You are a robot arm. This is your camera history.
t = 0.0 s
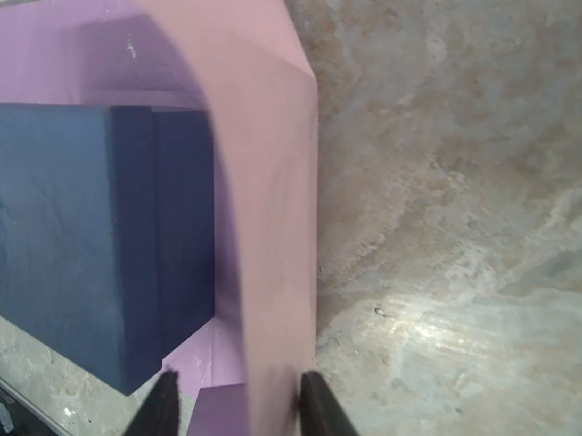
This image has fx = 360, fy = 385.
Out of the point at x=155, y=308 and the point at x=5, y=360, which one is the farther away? The point at x=5, y=360
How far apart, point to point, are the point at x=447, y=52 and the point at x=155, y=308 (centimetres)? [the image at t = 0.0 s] Roughly 17.5 cm
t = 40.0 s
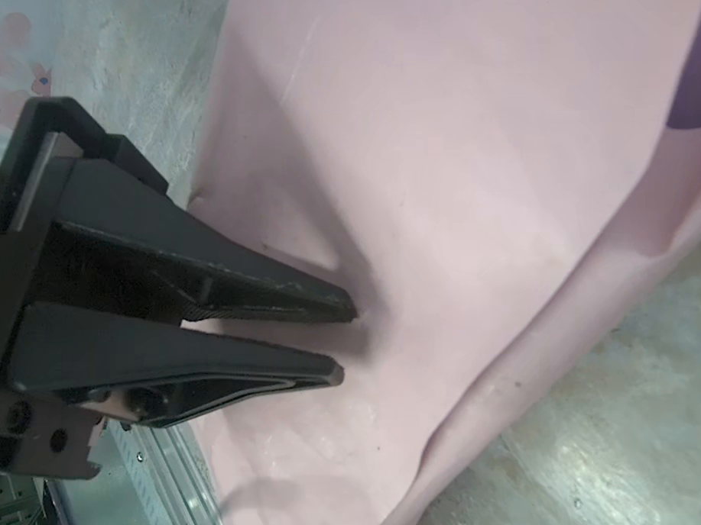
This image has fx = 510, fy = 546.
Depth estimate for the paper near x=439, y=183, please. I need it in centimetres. Roughly 10.9 cm
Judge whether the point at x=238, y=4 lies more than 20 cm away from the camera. Nope
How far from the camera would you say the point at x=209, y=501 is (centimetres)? Roughly 39.1 cm
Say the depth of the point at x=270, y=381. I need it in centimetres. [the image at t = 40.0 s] Roughly 14.0 cm
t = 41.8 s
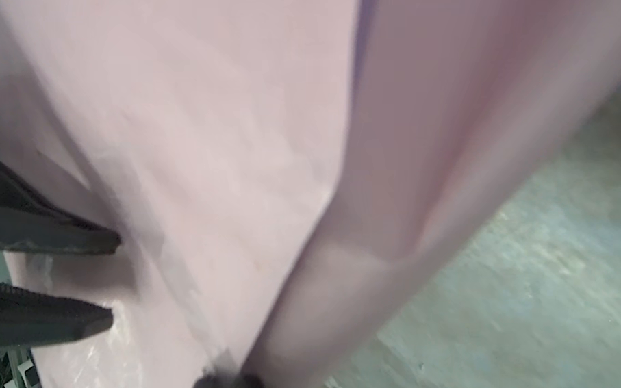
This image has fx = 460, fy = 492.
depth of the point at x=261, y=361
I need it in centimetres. Roughly 9.5 cm
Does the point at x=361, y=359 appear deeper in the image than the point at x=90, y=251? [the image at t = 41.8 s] Yep
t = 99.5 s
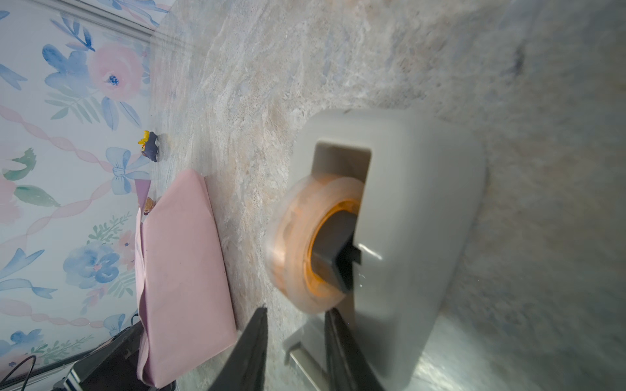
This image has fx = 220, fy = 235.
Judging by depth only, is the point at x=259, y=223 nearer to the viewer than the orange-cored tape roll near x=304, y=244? Nope
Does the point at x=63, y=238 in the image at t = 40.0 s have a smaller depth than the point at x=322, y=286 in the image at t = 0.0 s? Yep
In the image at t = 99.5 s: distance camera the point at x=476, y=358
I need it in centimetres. Roughly 8.6 cm
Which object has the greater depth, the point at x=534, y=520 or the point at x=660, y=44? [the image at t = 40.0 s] The point at x=534, y=520
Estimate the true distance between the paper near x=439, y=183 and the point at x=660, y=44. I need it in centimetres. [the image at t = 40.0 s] Roughly 4.4 cm
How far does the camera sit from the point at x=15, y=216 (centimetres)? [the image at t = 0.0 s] Roughly 19.1 cm
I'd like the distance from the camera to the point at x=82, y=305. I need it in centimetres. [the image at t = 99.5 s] Roughly 71.9 cm
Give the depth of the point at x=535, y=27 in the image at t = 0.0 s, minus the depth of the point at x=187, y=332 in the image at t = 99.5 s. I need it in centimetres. -6.9 cm
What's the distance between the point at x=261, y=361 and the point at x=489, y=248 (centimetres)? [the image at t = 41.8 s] Roughly 7.0 cm
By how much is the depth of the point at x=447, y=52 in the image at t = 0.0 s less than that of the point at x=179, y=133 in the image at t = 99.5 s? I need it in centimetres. 26.1 cm
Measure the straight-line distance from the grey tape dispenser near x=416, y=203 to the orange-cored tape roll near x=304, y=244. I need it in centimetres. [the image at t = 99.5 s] Roughly 3.5 cm
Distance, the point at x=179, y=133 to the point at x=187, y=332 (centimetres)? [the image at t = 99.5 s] Roughly 33.0 cm
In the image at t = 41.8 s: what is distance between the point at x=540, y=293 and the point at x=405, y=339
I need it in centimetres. Roughly 5.0 cm
